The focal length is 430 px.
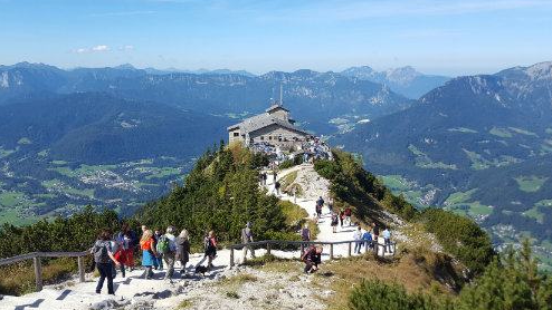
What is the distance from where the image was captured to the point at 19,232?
21509 mm

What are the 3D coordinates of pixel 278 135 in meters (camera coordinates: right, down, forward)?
(0.44, -2.97, 66.05)

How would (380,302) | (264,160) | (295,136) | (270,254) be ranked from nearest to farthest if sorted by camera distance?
(380,302) < (270,254) < (264,160) < (295,136)

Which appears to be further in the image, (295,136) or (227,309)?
(295,136)

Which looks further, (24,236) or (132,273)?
(24,236)

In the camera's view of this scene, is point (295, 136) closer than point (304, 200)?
No

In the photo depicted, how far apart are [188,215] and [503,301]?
27.9 metres

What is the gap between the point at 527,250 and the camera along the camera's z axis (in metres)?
9.23

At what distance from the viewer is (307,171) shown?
138 feet

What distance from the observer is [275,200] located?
110ft

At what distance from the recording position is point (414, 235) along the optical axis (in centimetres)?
3397

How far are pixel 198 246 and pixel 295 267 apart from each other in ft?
17.7

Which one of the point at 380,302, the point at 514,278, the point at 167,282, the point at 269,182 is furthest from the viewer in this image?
the point at 269,182

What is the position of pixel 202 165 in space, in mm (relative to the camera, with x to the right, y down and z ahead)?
(-11536, 1701, 67981)

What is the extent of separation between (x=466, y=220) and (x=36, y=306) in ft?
107

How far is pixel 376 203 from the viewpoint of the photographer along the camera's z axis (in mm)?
43935

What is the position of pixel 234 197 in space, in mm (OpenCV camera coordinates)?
(-3516, 3628, 36153)

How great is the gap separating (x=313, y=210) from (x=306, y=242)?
13198 mm

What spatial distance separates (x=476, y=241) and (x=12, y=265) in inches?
1143

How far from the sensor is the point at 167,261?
14.8 meters

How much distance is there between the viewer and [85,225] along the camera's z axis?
2162 centimetres

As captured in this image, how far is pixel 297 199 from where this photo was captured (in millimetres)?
36404

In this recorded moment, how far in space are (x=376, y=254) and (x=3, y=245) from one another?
703 inches
